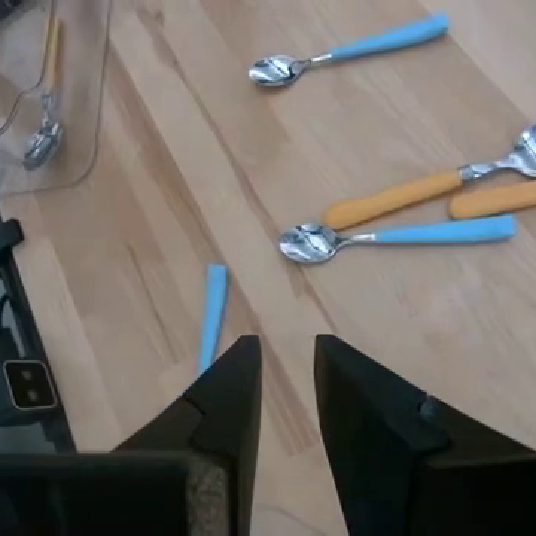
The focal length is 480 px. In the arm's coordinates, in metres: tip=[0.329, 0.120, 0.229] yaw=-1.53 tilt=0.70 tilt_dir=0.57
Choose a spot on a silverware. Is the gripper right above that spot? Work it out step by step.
Silverware: at (274, 69)
Where the gripper would land: (392, 372)
Gap right in the picture ~ -0.074 m
Gap up in the picture ~ 0.245 m
Picture right, in the arm's axes = (cos(yaw), sin(yaw)) = (cos(-1.53), sin(-1.53)) = (0.041, -0.999)
Picture up, in the arm's axes = (-sin(yaw), cos(yaw)) = (0.999, 0.041)
Move = gap right * picture right + gap up * picture up = -0.074 * (0.041, -0.999) + 0.245 * (0.999, 0.041) = (0.242, 0.084) m
Goal = tip + move = (0.329, 0.120) + (0.242, 0.084) = (0.571, 0.204) m
Length of the move = sqrt(0.242**2 + 0.084**2) = 0.256 m
Lined up (within 0.02 m)? 0.256 >= 0.02, so no
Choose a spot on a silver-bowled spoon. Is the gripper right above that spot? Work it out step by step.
Silver-bowled spoon: at (311, 243)
Where the gripper would land: (392, 372)
Gap right in the picture ~ -0.049 m
Gap up in the picture ~ 0.094 m
Picture right, in the arm's axes = (cos(yaw), sin(yaw)) = (cos(-1.53), sin(-1.53)) = (0.041, -0.999)
Picture up, in the arm's axes = (-sin(yaw), cos(yaw)) = (0.999, 0.041)
Move = gap right * picture right + gap up * picture up = -0.049 * (0.041, -0.999) + 0.094 * (0.999, 0.041) = (0.092, 0.053) m
Goal = tip + move = (0.329, 0.120) + (0.092, 0.053) = (0.421, 0.173) m
Length of the move = sqrt(0.092**2 + 0.053**2) = 0.106 m
Lined up (within 0.02 m)? 0.106 >= 0.02, so no
